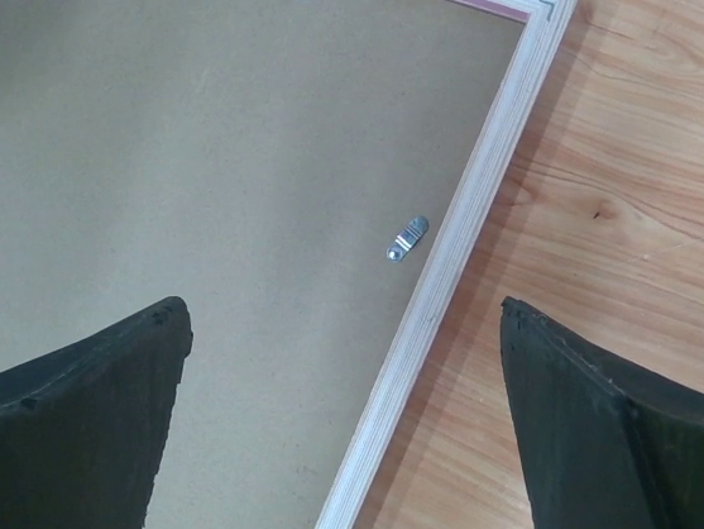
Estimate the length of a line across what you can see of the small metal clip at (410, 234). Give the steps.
True size ≈ 2.4 cm
Endpoints: (389, 258), (425, 219)
Size in pixels = √((425 - 389)² + (258 - 219)²) = 53 px
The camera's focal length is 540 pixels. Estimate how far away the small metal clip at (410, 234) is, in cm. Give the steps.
Depth = focal length × true size / size in pixels = 540 × 2.4 / 53 = 24.5 cm
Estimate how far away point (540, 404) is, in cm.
11.1
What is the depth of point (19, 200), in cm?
30.1
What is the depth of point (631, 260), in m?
0.22
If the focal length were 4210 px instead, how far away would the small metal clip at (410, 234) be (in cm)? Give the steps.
Depth = focal length × true size / size in pixels = 4210 × 2.4 / 53 = 190.6 cm
